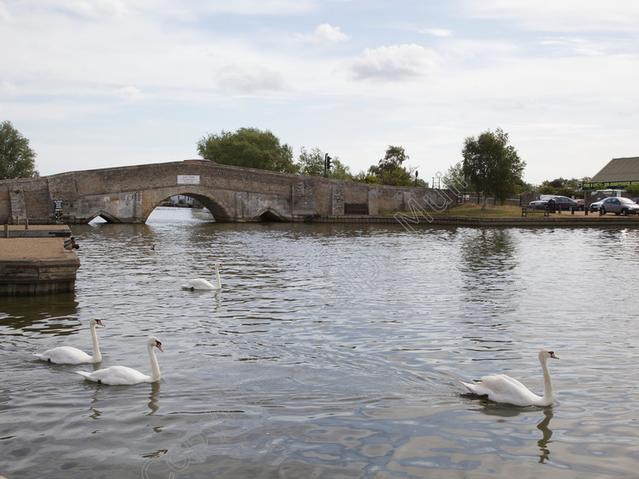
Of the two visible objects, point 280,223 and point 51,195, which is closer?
point 51,195

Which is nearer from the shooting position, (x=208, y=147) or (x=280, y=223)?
(x=280, y=223)

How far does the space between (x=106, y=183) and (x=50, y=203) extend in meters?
4.21

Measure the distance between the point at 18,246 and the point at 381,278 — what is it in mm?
10663

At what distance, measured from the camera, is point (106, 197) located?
4410 centimetres

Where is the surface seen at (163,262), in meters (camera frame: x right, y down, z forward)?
(-5.73, 0.83, 22.14)

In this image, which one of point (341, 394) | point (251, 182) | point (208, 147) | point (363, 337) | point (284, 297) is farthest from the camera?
point (208, 147)

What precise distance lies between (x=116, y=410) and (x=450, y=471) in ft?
12.8

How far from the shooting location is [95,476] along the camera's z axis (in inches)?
218

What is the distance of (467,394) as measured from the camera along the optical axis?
791cm

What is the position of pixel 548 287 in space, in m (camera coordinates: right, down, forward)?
(6.44, 1.36, 17.19)

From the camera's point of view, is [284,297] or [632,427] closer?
[632,427]

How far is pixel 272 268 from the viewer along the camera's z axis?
819 inches

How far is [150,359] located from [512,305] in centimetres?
906

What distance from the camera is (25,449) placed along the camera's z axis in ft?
19.8

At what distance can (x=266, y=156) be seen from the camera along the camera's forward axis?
74.4m

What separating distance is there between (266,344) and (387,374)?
2419 millimetres

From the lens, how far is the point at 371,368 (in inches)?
355

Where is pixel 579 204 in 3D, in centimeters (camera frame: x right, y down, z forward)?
(2502, -334, 5893)

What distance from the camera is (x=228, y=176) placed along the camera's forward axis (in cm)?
4994

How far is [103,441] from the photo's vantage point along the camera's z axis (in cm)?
627

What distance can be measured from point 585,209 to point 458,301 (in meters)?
43.4

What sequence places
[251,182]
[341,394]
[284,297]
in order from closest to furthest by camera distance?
1. [341,394]
2. [284,297]
3. [251,182]
